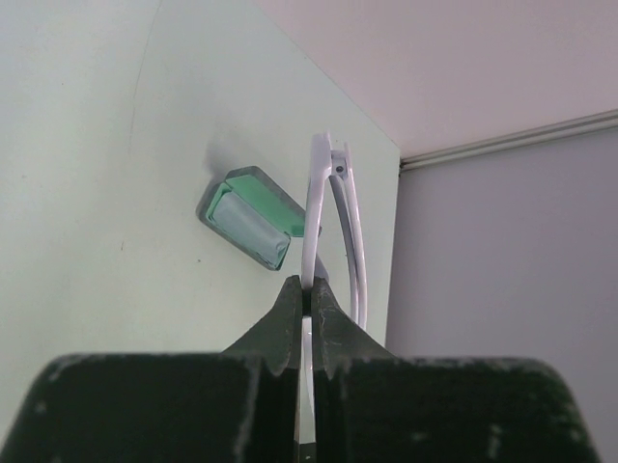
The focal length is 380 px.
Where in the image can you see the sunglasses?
(319, 207)

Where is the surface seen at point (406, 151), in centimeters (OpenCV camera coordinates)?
(25.8, -22.8, 103.9)

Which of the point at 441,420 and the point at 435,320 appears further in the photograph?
the point at 435,320

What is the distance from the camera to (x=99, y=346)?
410 millimetres

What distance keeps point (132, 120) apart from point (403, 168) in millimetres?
782

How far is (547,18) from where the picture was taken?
60.3 centimetres

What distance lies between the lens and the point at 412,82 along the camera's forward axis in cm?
78.1

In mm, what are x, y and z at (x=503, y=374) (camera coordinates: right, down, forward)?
(17, 13, 34)

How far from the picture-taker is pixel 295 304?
0.368 ft

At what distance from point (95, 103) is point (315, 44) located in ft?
1.447

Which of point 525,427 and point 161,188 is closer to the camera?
point 525,427

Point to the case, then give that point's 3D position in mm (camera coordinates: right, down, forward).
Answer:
[249, 217], at (-97, -26, 583)

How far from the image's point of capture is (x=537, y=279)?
78.8 cm

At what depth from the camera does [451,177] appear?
39.04 inches

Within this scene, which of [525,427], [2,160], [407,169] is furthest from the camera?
[407,169]

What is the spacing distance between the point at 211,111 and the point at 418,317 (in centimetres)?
67.1

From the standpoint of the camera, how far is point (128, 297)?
1.437 ft

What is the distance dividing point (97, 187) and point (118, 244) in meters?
0.068

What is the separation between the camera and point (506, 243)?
85.0 cm
